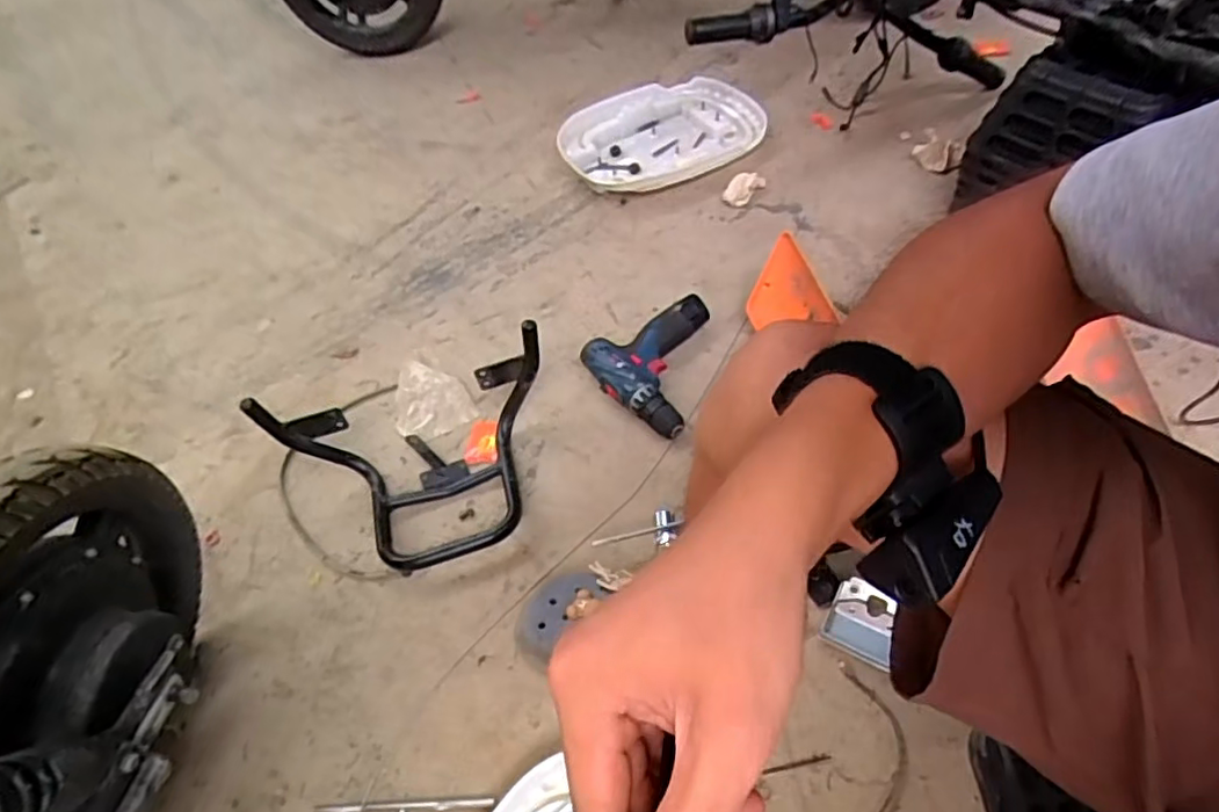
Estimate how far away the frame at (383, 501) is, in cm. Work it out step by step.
Edges: (239, 409), (537, 327)
Actual size ≈ 36.9 cm
Size in the image = √((537 - 239)² + (409 - 327)²) = 309 px
Focal length ≈ 690 px
Depth = focal length × actual size / size in the image = 690 × 36.9 / 309 = 82.4 cm
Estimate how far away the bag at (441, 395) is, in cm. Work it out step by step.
Edges: (394, 409), (478, 409)
Actual size ≈ 11.9 cm
Size in the image = 478 - 394 = 84 px
Depth = focal length × actual size / size in the image = 690 × 11.9 / 84 = 97.8 cm
